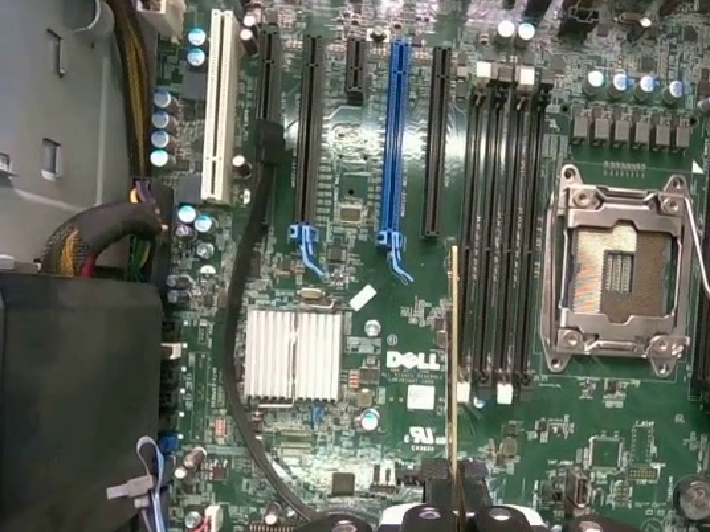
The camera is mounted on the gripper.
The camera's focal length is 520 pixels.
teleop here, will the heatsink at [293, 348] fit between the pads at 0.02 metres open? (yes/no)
no
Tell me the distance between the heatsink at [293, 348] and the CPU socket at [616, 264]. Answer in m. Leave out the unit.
0.165
